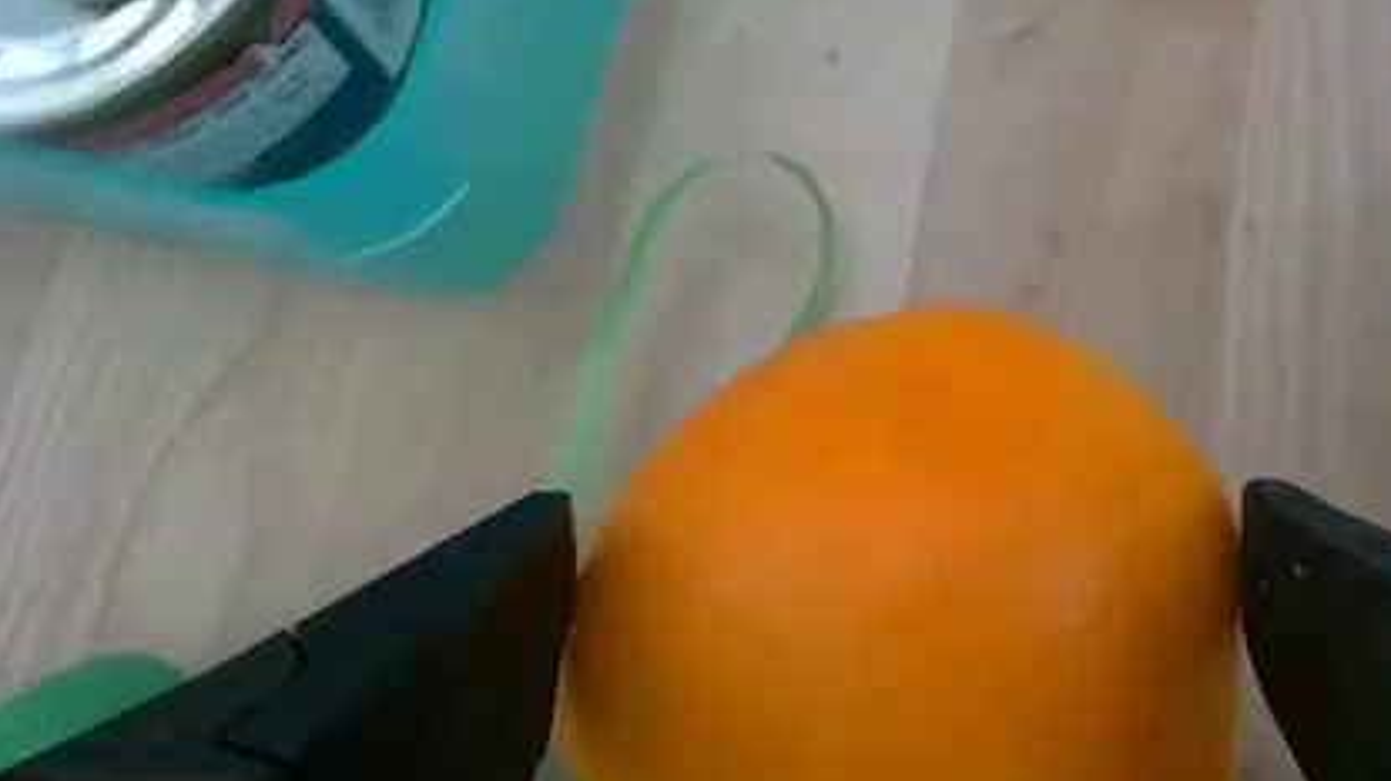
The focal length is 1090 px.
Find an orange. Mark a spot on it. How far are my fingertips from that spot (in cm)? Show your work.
Where the fingertips would meet: pixel (900, 527), depth ~ 11.0 cm
Orange: pixel (889, 628), depth ~ 9.2 cm
Forward = object depth - fingertip depth = 9.2 - 11.0 = -1.8 cm
Right of the fingertips ~ -0.2 cm
Down from the fingertips ~ 0.6 cm
Total distance = sqrt(forward**2 + right**2 + down**2) = sqrt((-1.8)**2 + (-0.2)**2 + 0.6**2) = 1.9 cm
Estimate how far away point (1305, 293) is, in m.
0.162
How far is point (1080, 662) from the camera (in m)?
0.093
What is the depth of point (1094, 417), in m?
0.103
